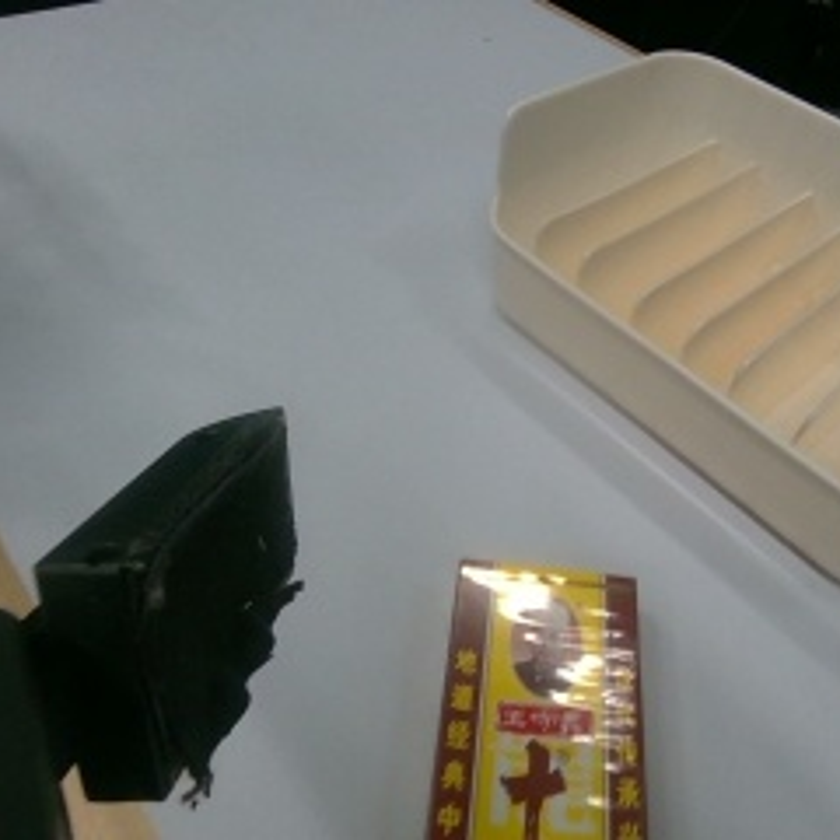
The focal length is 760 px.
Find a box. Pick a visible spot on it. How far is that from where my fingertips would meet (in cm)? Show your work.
Where the fingertips would meet: at (569, 463), depth ≈ 11.2 cm
Box: at (540, 754), depth ≈ 21.0 cm
Forward = object depth - fingertip depth = 21.0 - 11.2 = 9.8 cm
Right of the fingertips ≈ 0.0 cm
Down from the fingertips ≈ 8.6 cm
Straight-line distance = √(forward² + right² + down²) = √(9.8² + 0.0² + 8.6²) = 13.0 cm
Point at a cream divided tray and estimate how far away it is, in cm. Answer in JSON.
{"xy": [796, 337], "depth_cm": 29.3}
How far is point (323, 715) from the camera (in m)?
0.235
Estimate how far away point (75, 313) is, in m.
0.337
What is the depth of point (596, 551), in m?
0.284
